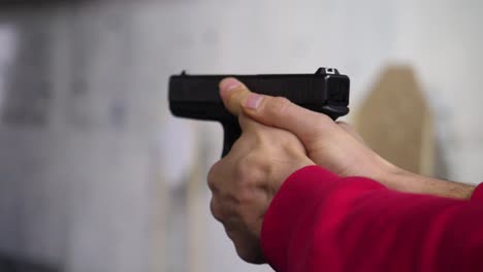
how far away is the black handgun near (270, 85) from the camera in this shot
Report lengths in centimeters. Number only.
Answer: 78.7
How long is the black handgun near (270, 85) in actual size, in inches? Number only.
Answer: 7.2
